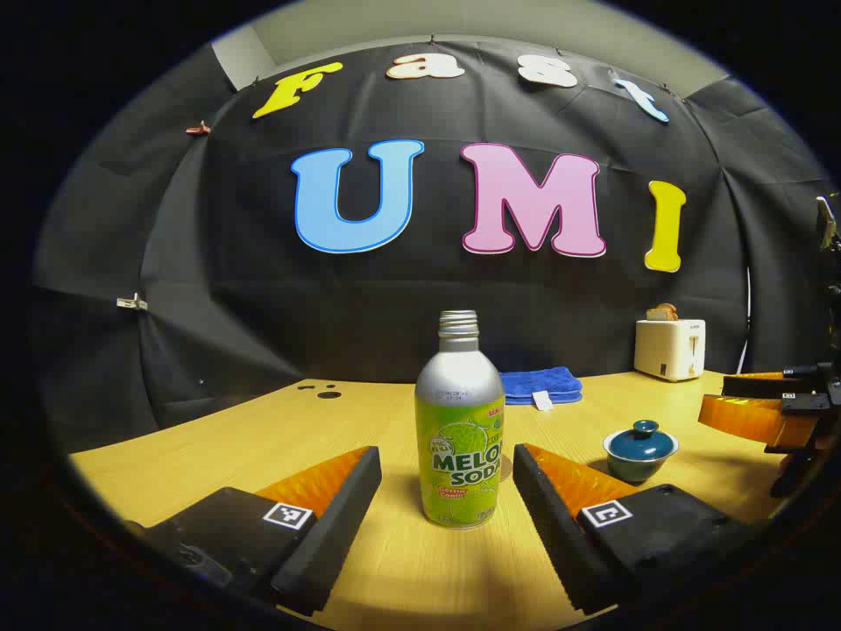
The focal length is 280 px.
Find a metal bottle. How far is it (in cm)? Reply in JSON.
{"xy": [459, 420], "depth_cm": 16.5}
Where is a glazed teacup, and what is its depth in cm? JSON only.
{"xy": [639, 451], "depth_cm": 18.9}
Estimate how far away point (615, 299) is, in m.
0.63
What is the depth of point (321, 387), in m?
0.64
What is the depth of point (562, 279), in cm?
61.6
